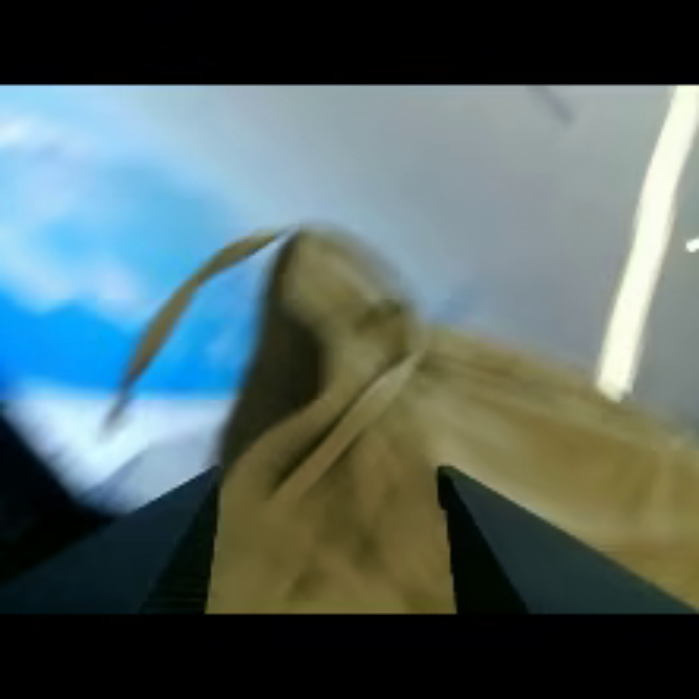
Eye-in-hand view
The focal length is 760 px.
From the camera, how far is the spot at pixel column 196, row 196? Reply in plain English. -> Somewhere near 367 mm.
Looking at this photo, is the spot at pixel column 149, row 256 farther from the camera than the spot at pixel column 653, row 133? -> no
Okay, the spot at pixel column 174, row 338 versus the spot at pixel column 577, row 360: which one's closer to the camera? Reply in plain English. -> It looks like the spot at pixel column 174, row 338 is nearer.
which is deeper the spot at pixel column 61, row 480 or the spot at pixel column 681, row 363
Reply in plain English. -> The spot at pixel column 681, row 363 is more distant.
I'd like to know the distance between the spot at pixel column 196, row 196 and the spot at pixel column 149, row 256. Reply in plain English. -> Straight line: 40 mm.
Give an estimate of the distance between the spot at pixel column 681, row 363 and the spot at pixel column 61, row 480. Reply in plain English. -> Around 447 mm.
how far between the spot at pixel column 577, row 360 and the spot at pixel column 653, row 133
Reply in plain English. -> Just about 193 mm.
